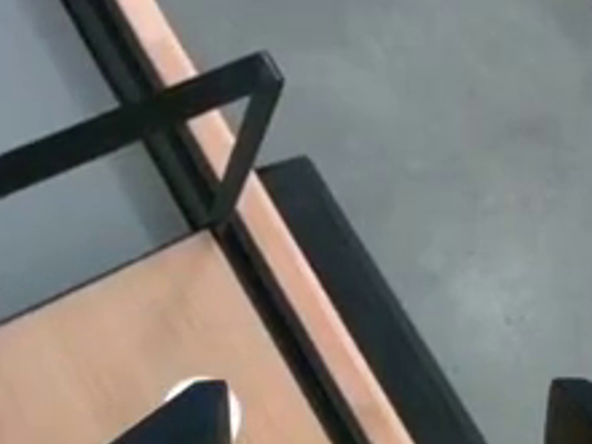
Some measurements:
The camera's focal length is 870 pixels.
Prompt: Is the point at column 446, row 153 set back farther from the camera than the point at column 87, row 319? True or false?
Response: True.

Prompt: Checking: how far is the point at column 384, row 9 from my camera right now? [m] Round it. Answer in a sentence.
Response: The point at column 384, row 9 sits 1.5 m from the camera.

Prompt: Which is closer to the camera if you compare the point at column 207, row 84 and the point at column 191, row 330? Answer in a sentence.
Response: Checking the point at column 207, row 84 against the point at column 191, row 330, the one with less depth is the point at column 207, row 84.

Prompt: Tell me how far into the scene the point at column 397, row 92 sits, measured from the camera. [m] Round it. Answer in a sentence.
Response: Relative to the camera, the point at column 397, row 92 sits at a depth of 1.4 m.

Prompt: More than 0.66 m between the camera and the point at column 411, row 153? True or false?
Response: True.

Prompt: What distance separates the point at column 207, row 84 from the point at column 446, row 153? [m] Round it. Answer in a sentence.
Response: The point at column 446, row 153 lies at a distance from the point at column 207, row 84 of about 1.2 m.

